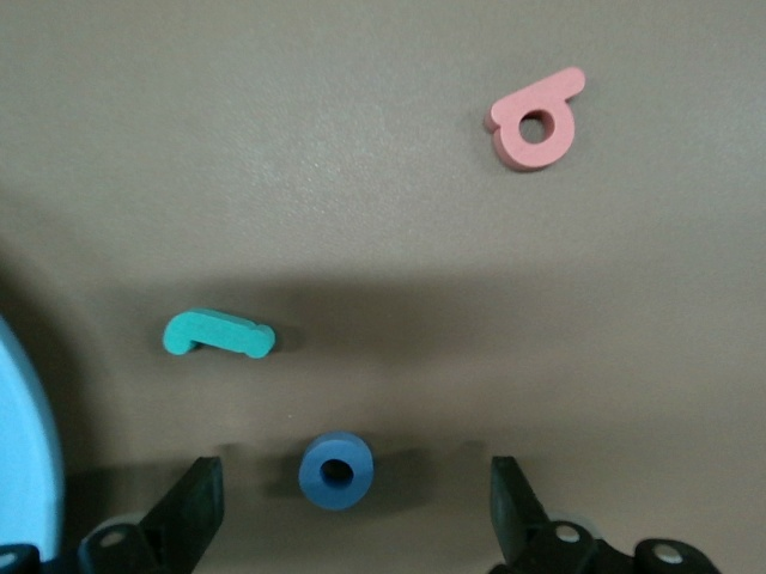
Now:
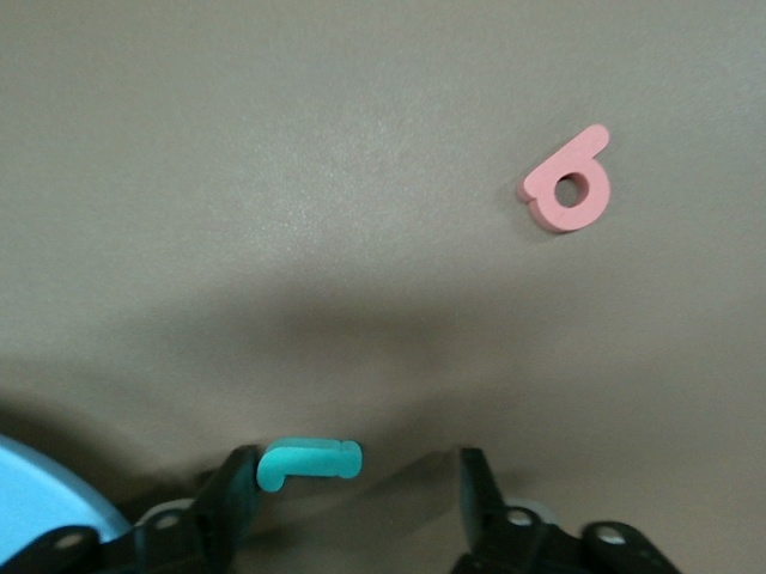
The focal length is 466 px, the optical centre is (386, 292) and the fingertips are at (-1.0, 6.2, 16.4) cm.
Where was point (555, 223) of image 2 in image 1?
[515, 157]
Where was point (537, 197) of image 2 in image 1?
[501, 127]
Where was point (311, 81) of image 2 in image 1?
out of view
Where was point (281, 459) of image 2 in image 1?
[190, 324]
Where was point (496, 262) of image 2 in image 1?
[448, 184]
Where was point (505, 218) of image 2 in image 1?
[465, 143]
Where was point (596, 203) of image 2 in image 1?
[559, 146]
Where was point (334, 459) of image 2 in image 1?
[244, 336]
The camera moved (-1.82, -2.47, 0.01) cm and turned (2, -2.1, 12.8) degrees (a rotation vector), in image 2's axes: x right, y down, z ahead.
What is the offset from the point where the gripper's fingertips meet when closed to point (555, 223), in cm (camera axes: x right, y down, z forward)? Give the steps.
Match in image 1: (515, 157)
Lens distortion: small
With the camera's turn undone = (515, 157) rotated by (-2, 2.1, -12.8) degrees = (501, 146)
Parallax in y = 146 - 223 = -77 px
Pixels from centre = 146 - 292 = -146 px
Depth = (focal length * move down - pixels from centre * move ahead) / parallax = (466 * (-2.47) - (-146) * 0.01) / (-77) = (-1151.02 - (-1.46)) / (-77) = -1149.56 / (-77) = 14.9 cm
Right of the camera = (x - centre x) * depth / focal length = (555 - 386) * 14.9 / 466 = 5.4 cm
Down from the camera = (y - centre y) * depth / focal length = (223 - 292) * 14.9 / 466 = -2.2 cm
From the fingertips = (right, down, depth) - fingertips = (5.4, -2.2, 14.9) - (-1.0, 6.2, 16.4) = (6.4, -8.4, -1.5) cm
Between the fingers? no
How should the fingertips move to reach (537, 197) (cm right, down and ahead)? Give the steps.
Match in image 1: (501, 127)
Lens distortion: small
With the camera's turn undone = (501, 127) rotated by (-2, 2.1, -12.8) degrees = (480, 121)
Parallax in y = 121 - 197 = -76 px
Pixels from centre = 121 - 292 = -171 px
Depth = (focal length * move down - pixels from centre * move ahead) / parallax = (466 * (-2.47) - (-171) * 0.01) / (-76) = (-1151.02 - (-1.71)) / (-76) = -1149.31 / (-76) = 15.1 cm
Right of the camera = (x - centre x) * depth / focal length = (537 - 386) * 15.1 / 466 = 4.9 cm
Down from the camera = (y - centre y) * depth / focal length = (197 - 292) * 15.1 / 466 = -3.1 cm
From the fingertips = (right, down, depth) - fingertips = (4.9, -3.1, 15.1) - (-1.0, 6.2, 16.4) = (5.9, -9.3, -1.3) cm
Between the fingers? no
